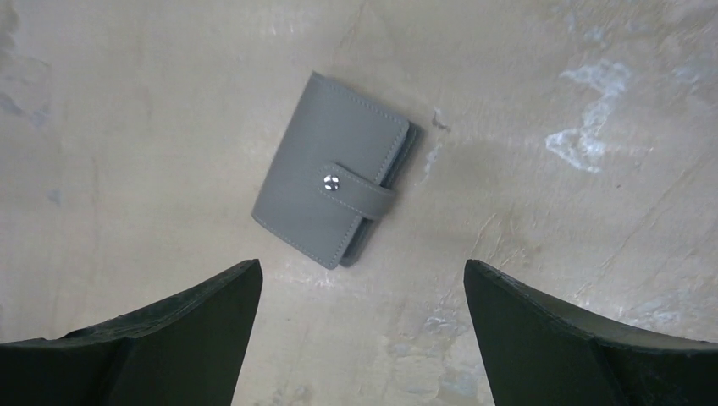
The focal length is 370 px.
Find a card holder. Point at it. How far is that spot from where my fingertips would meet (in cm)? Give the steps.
Where the fingertips would meet: at (361, 273), depth ≈ 14.8 cm
Card holder: at (325, 198), depth ≈ 23.0 cm
Forward = object depth - fingertip depth = 23.0 - 14.8 = 8.2 cm
Right of the fingertips ≈ -2.3 cm
Down from the fingertips ≈ -3.2 cm
Distance = sqrt(forward^2 + right^2 + down^2) = sqrt(8.2^2 + (-2.3)^2 + (-3.2)^2) = 9.1 cm
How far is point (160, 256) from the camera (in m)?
0.299
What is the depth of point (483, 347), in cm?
12.5
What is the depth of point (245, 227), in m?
0.273
